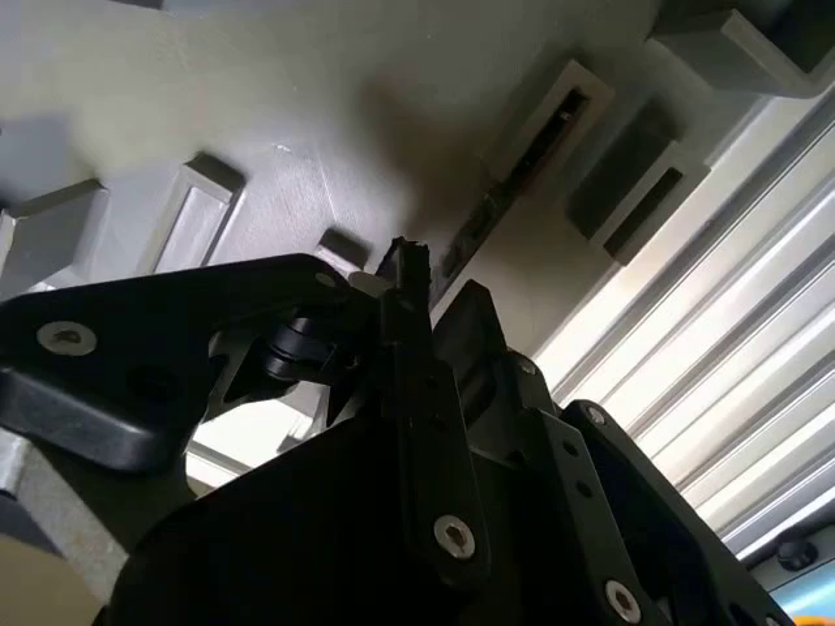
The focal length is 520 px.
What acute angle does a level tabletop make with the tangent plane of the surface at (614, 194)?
83 degrees
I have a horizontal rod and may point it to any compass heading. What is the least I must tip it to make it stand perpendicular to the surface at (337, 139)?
90 degrees
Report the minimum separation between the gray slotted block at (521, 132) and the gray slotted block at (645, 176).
19 mm
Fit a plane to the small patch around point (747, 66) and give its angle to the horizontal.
89 degrees
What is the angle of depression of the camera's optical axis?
62 degrees
